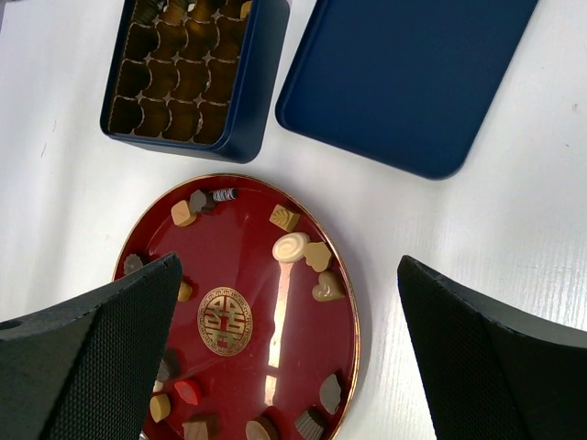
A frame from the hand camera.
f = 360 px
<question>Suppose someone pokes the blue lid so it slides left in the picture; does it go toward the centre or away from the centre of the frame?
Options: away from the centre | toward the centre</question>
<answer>toward the centre</answer>
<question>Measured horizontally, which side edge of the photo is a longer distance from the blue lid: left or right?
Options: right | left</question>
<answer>left</answer>
